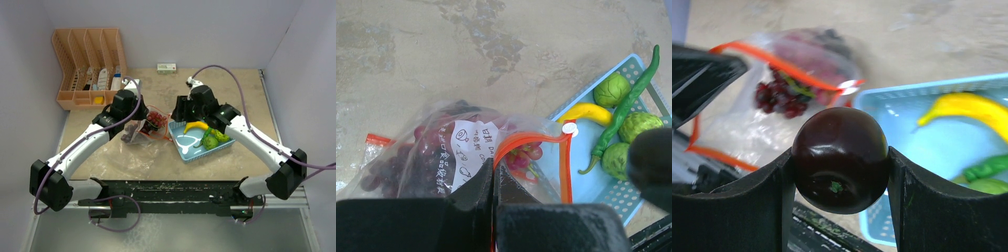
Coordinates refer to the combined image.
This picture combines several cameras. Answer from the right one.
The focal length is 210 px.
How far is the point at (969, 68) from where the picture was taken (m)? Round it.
~0.29m

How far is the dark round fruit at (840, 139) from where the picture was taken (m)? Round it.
~0.11m

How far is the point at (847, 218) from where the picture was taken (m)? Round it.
~0.39m

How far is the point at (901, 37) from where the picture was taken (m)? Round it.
~0.33m

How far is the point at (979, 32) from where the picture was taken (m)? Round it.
~0.29m

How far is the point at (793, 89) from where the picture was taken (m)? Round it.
~0.29m

